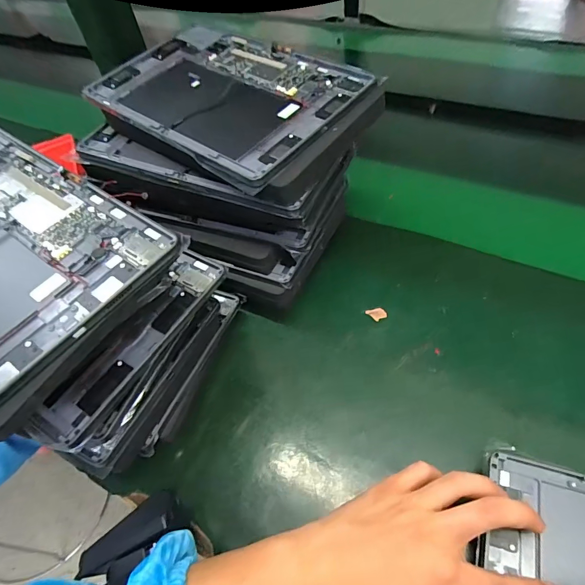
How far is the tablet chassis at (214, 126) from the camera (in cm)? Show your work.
Opposite edges: (93, 81), (346, 148)
True size ≈ 25.7 cm
Size in pixels = √((346 - 93)² + (148 - 81)²) = 262 px
Focal length ≈ 380 px
Depth = focal length × true size / size in pixels = 380 × 25.7 / 262 = 37.3 cm
